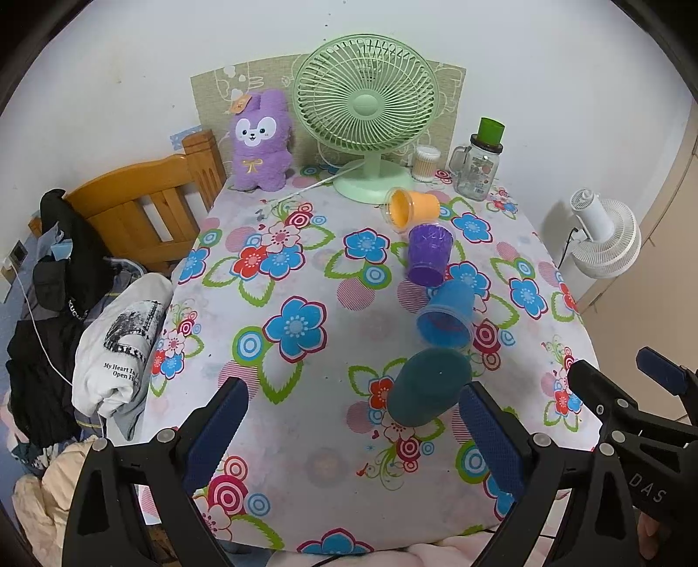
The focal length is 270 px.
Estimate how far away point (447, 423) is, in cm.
28.0
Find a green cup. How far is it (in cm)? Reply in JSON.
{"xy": [491, 130], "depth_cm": 39.6}
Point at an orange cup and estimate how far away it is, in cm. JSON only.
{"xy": [415, 207], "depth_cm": 40.4}
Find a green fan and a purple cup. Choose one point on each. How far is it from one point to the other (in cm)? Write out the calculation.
Green fan: at (367, 114), depth ≈ 31.4 cm
Purple cup: at (430, 253), depth ≈ 35.3 cm
Offset in the image plane ≈ 22.1 cm
Depth offset = 35.3 - 31.4 = 3.9 cm
Distance = √(offset in the image plane² + depth offset²) = √(22.1² + 3.9²) = 22.4 cm
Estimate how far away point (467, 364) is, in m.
0.21
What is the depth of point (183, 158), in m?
0.47
